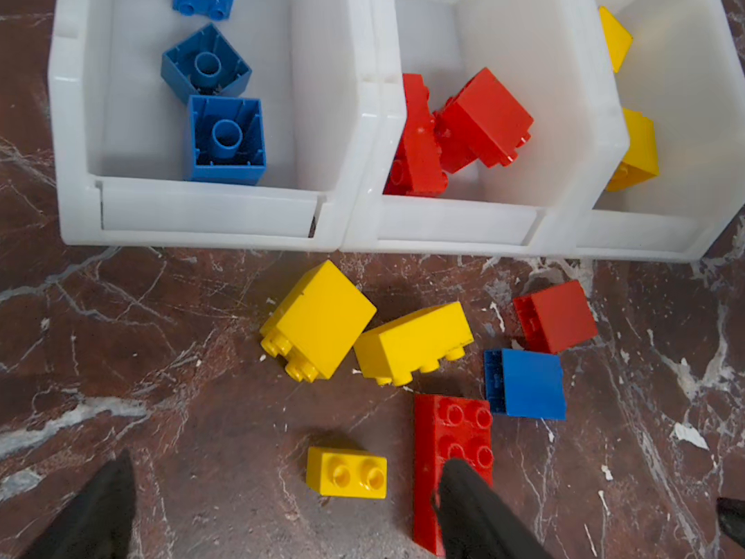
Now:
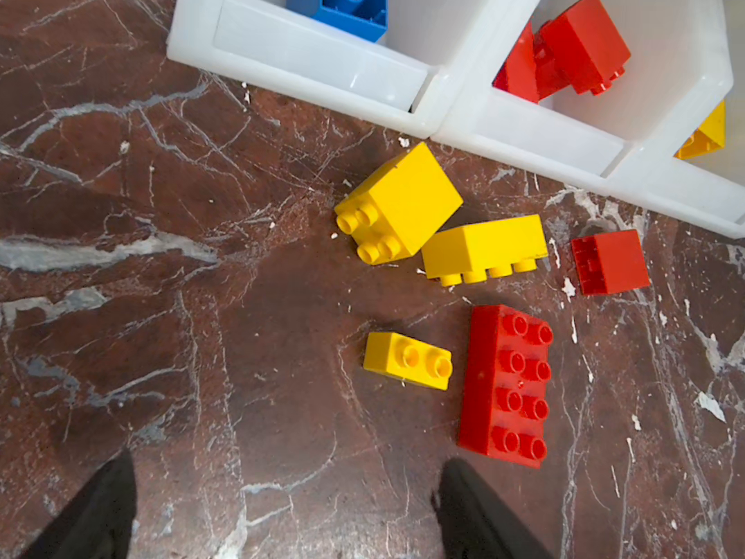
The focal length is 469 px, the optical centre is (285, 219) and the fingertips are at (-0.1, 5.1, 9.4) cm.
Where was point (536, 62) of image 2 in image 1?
[440, 142]
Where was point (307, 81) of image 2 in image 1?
[201, 234]
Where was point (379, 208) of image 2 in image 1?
[289, 339]
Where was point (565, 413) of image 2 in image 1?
[526, 481]
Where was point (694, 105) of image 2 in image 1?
[595, 167]
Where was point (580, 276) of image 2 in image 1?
[527, 334]
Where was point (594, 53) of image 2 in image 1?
[491, 131]
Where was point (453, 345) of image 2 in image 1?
[396, 440]
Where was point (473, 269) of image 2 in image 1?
[395, 375]
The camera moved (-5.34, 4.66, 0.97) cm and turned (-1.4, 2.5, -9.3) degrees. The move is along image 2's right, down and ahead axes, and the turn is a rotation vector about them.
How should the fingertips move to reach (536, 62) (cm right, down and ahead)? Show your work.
Same point in image 1: (440, 142)
Lens distortion: small
With the camera's turn undone = (440, 142) rotated by (1.4, -2.5, 9.3) degrees = (429, 156)
Shift in x = 429 − 536 = -107 px
Pixels from centre = 429 − 285 = 144 px
Depth = (focal length × move right − pixels from centre × move ahead) ÷ shift = (469 × (-5.34) − 144 × 0.97) ÷ (-107) = (-2504.46 − 139.68) ÷ (-107) = -2644.14 ÷ (-107) = 24.7 cm
Right of the camera ≈ 13.3 cm
Down from the camera ≈ -7.7 cm
Offset = (right, down, depth) − fingertips = (13.3, -7.7, 24.7) − (-0.1, 5.1, 9.4) = (13.4, -12.8, 15.3) cm
Between the fingers? no
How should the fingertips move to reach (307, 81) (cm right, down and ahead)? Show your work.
Same point in image 1: (201, 234)
Lens distortion: small
With the camera's turn undone = (201, 234) rotated by (1.4, -2.5, 9.3) degrees = (179, 207)
Shift in x = 179 − 307 = -128 px
Pixels from centre = 179 − 285 = -106 px
Depth = (focal length × move right − pixels from centre × move ahead) ÷ shift = (469 × (-5.34) − (-106) × 0.97) ÷ (-128) = (-2504.46 − (-102.82)) ÷ (-128) = -2401.64 ÷ (-128) = 18.8 cm
Right of the camera ≈ 0.9 cm
Down from the camera ≈ -5.2 cm
Offset = (right, down, depth) − fingertips = (0.9, -5.2, 18.8) − (-0.1, 5.1, 9.4) = (1.0, -10.3, 9.4) cm
Between the fingers? no
